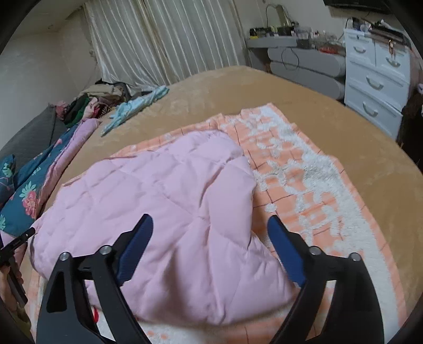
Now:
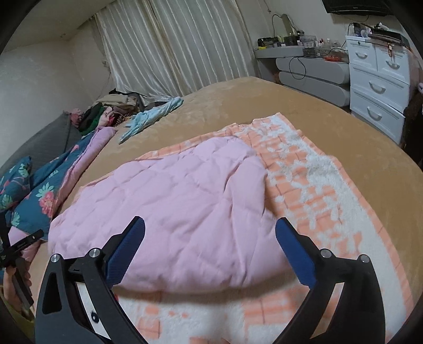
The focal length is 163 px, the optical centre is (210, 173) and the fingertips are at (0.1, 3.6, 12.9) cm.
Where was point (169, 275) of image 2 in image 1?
[136, 308]
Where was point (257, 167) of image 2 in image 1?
[243, 174]
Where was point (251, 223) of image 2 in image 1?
[233, 259]
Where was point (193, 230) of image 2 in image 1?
[160, 259]
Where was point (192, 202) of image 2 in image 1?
[160, 220]
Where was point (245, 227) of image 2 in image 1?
[224, 262]
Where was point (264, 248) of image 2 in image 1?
[249, 290]
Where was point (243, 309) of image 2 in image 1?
[226, 336]
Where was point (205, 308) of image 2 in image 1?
[185, 331]
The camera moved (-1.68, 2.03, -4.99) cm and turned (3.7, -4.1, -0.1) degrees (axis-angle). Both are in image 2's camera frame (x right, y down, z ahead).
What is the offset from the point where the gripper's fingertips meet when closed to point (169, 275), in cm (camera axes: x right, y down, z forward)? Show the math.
Match in image 1: (136, 308)
Lens distortion: too large to triangulate
Depth ~ 14.5 cm
Right of the camera ~ -4.4 cm
Down from the camera ~ 10.9 cm
Offset = (right, down, depth) - fingertips = (-4.4, 10.9, 14.5) - (0.1, 3.6, 12.9) = (-4.5, 7.3, 1.6) cm
Is that point where the fingertips would close? no
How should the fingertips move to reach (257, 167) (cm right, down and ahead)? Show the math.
Match in image 1: (243, 174)
Lens distortion: small
Corrected for the turn = (243, 174) rotated by (-3.7, 4.1, 0.1) degrees = (255, 185)
Shift in y = 185 - 167 = 18 px
Pixels from centre = 185 - 173 = 12 px
Depth = (focal length * move down - pixels from centre * move ahead) / shift = (163 * 2.03 - 12 * (-4.99)) / 18 = (330.89 - (-59.88)) / 18 = 390.77 / 18 = 21.7 cm
Right of the camera ~ 6.5 cm
Down from the camera ~ -0.8 cm
Offset = (right, down, depth) - fingertips = (6.5, -0.8, 21.7) - (0.1, 3.6, 12.9) = (6.4, -4.4, 8.8) cm
Is that point where the fingertips would close? no
